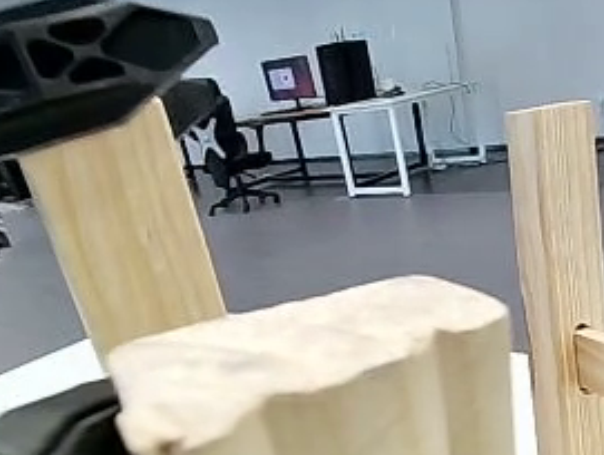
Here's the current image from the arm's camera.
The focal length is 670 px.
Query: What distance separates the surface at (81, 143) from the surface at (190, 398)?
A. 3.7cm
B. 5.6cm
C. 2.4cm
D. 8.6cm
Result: D. 8.6cm
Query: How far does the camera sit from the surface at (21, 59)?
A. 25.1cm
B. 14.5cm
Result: B. 14.5cm
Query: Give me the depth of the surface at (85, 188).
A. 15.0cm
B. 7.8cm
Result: A. 15.0cm
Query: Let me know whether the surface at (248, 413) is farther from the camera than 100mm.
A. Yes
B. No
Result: B. No
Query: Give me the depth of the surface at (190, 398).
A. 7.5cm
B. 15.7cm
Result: A. 7.5cm
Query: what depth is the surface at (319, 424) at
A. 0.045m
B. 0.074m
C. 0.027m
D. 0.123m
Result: B. 0.074m
